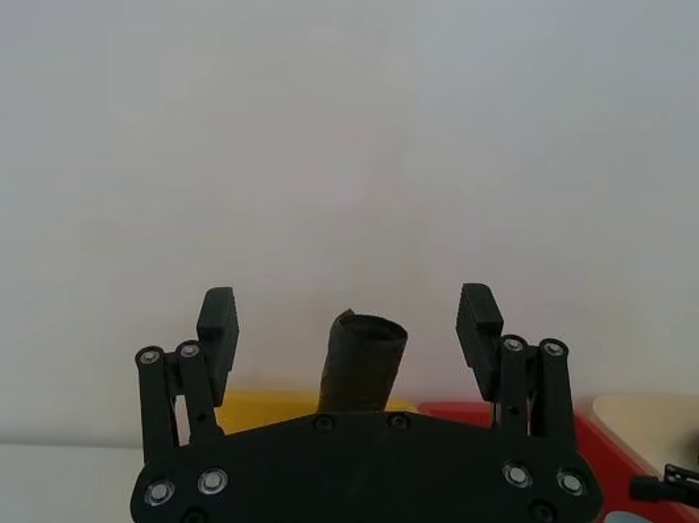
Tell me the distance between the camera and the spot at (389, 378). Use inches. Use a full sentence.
The camera is separated from the spot at (389, 378) by 14.1 in.

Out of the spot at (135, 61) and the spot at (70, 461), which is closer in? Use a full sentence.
Of the spot at (70, 461) and the spot at (135, 61), the one nearer the lens is the spot at (135, 61).

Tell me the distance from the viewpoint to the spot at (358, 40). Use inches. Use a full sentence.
The estimated depth of the spot at (358, 40) from the camera is 15.5 in.

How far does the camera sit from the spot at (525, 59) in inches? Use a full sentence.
The spot at (525, 59) appears at a camera distance of 16.6 in.

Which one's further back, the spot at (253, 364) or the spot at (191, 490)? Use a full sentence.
Of the spot at (253, 364) and the spot at (191, 490), the one sitting further away is the spot at (253, 364).

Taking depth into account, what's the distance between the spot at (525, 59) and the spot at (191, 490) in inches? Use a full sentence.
The distance of the spot at (525, 59) from the spot at (191, 490) is about 16.5 in.

